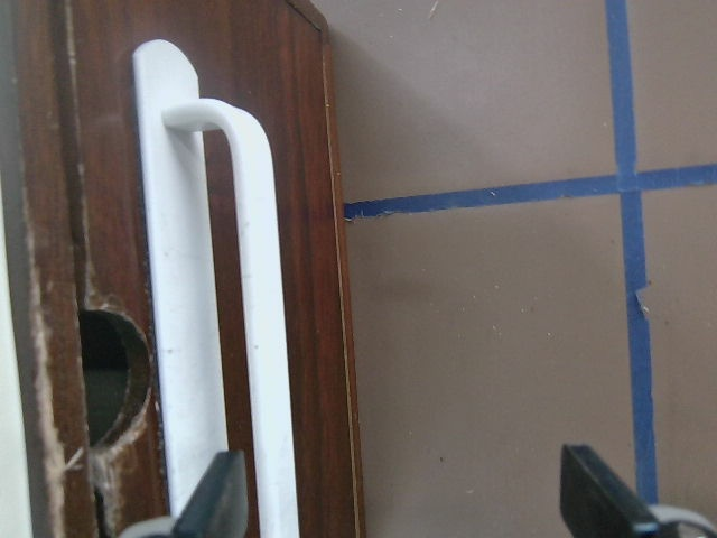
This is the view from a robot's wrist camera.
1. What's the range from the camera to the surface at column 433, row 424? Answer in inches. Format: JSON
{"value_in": 12.1}
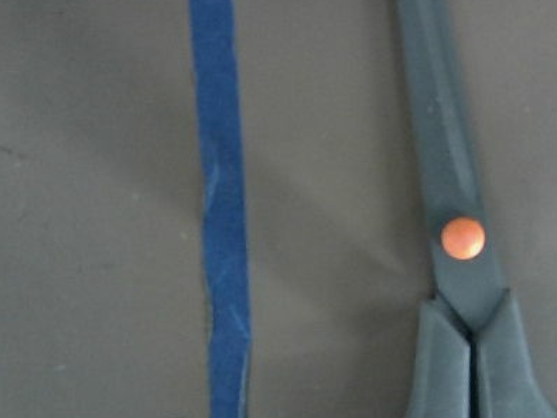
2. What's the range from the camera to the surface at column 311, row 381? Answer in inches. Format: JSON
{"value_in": 6.4}
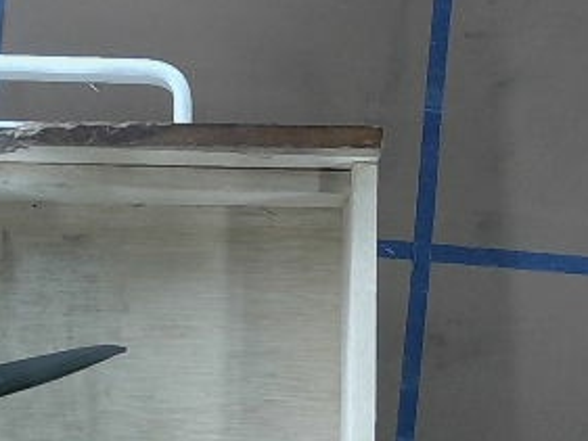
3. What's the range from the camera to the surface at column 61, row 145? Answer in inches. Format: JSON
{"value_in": 14.3}
